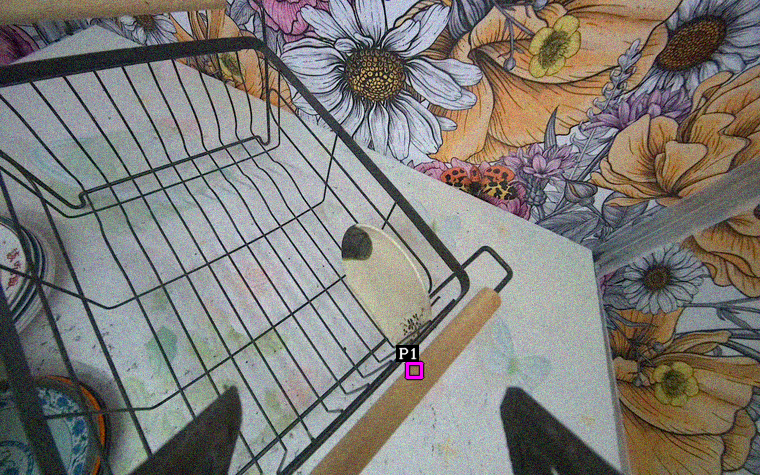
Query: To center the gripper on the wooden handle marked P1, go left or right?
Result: Right
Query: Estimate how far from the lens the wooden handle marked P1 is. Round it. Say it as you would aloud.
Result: Seventeen centimetres
